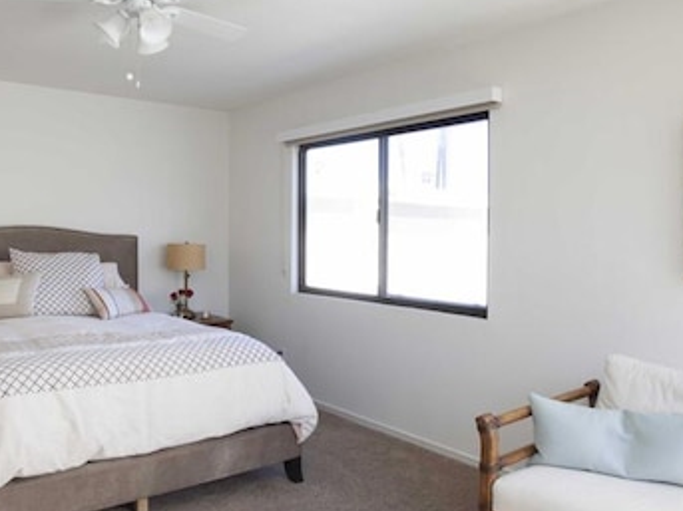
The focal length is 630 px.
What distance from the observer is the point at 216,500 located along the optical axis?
3034mm

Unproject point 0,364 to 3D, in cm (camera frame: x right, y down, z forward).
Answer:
(-140, 45, 243)

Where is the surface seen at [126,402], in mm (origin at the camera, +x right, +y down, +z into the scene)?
(-924, 627, 2604)

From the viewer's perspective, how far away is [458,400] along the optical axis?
3749 millimetres

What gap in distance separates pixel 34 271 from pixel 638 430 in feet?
11.2

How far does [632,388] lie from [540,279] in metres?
0.81

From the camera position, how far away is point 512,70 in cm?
344

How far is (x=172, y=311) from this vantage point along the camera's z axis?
5.20 meters

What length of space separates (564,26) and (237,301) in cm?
337

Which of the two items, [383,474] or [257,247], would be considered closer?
[383,474]

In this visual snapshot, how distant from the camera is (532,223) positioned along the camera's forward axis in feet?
11.2

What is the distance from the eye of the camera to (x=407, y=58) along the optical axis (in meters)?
3.93

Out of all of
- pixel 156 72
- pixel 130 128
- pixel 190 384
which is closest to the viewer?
pixel 190 384

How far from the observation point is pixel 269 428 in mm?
3146

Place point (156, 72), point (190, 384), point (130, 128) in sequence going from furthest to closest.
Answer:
1. point (130, 128)
2. point (156, 72)
3. point (190, 384)

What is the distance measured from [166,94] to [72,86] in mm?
705

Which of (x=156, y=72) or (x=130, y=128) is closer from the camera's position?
(x=156, y=72)

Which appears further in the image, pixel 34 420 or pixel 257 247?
pixel 257 247

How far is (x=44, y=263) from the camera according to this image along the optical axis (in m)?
3.99

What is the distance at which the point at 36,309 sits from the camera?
3740mm

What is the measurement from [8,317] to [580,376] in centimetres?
316

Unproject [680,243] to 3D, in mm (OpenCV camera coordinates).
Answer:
(1420, -56, 2891)

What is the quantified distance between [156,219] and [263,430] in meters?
2.60
